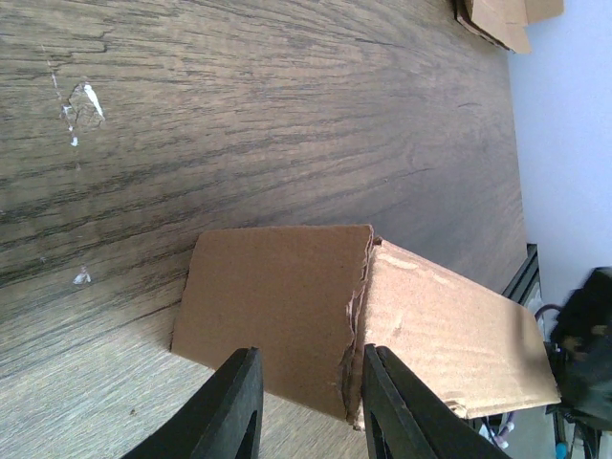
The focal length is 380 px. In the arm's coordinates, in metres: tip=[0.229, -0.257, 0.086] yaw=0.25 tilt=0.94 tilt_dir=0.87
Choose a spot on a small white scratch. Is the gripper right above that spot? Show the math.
Small white scratch: pixel (88, 88)
Spot straight below the gripper: (312, 369)
Error right in the image ≈ -0.029 m
Error up in the image ≈ 0.090 m
Image right, in the arm's axes = (cos(yaw), sin(yaw)) = (cos(0.25), sin(0.25)) = (0.969, 0.247)
Image up, in the arm's axes = (-sin(yaw), cos(yaw)) = (-0.247, 0.969)
Move = error right × image right + error up × image up = -0.029 × (0.969, 0.247) + 0.090 × (-0.247, 0.969) = (-0.050, 0.080) m
Goal = tip + move = (0.229, -0.257) + (-0.050, 0.080) = (0.179, -0.177) m
Distance to move = √((-0.050)² + 0.080²) = 0.094 m
Lined up (within 0.02 m)? 0.094 ≥ 0.02, so no
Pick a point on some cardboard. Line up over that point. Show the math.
Cardboard: pixel (304, 294)
Spot straight below the gripper: (312, 369)
Error right in the image ≈ 0.009 m (as if seen from straight overhead; perspective puts the point's pixel left of the landing spot)
Error up in the image ≈ 0.018 m
Image right, in the arm's axes = (cos(yaw), sin(yaw)) = (cos(0.25), sin(0.25)) = (0.969, 0.247)
Image up, in the arm's axes = (-sin(yaw), cos(yaw)) = (-0.247, 0.969)
Move = error right × image right + error up × image up = 0.009 × (0.969, 0.247) + 0.018 × (-0.247, 0.969) = (0.004, 0.020) m
Goal = tip + move = (0.229, -0.257) + (0.004, 0.020) = (0.233, -0.237) m
Distance to move = √(0.004² + 0.020²) = 0.02040 m
Lined up before the move (within 0.02 m)? 0.02040 ≥ 0.02, so no
